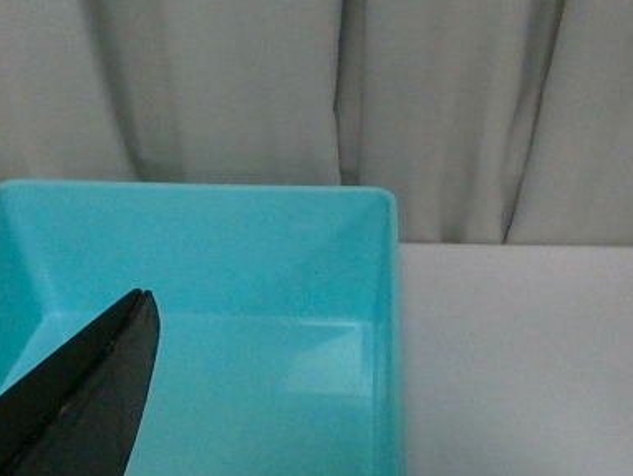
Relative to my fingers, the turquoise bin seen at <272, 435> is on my left.
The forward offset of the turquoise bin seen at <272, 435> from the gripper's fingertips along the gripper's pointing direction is 6 inches.
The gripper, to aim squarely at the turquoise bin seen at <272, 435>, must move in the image down.
